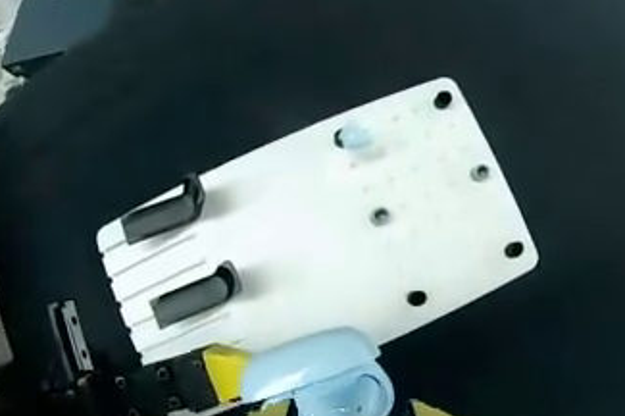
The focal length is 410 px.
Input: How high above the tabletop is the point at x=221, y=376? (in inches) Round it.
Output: 6 in
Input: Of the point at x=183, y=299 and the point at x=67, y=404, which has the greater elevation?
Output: the point at x=67, y=404
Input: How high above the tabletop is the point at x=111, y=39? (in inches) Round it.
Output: 0 in
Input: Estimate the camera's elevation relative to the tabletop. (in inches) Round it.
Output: 11 in
